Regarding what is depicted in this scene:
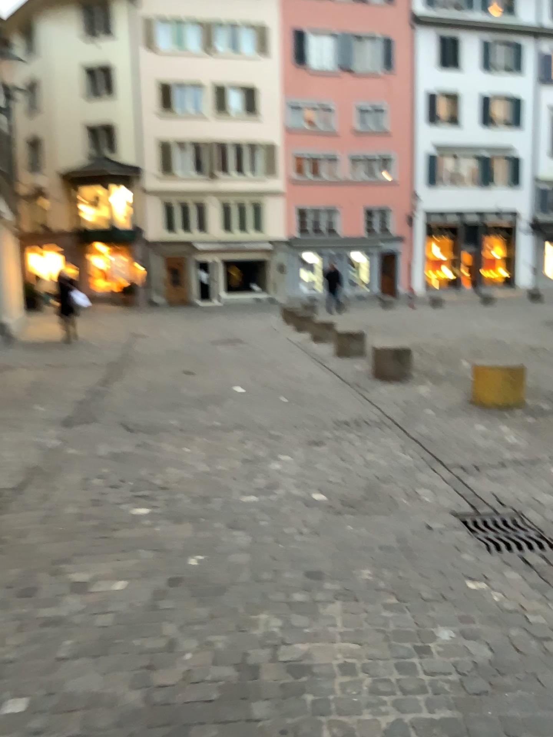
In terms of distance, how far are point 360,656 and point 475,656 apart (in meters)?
0.39

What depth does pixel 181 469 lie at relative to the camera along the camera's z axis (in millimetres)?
4148

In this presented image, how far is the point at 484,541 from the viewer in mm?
3018

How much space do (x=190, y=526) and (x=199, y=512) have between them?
0.19 meters

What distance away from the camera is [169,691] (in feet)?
6.38

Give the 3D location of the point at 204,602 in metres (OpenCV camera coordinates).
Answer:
(-0.29, 0.98, 2.49)

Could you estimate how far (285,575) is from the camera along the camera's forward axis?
267 cm

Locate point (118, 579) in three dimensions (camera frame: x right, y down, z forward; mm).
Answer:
(-696, 967, 2719)

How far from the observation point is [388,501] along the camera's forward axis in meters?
3.56

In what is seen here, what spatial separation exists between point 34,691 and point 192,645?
53cm

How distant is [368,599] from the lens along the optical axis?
2473 millimetres

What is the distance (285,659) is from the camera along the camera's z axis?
2.08 m

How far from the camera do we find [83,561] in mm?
2908

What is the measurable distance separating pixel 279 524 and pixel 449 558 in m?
0.88

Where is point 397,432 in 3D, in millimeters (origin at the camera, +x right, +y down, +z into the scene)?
(964, 564, 4848)

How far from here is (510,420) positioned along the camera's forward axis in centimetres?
498
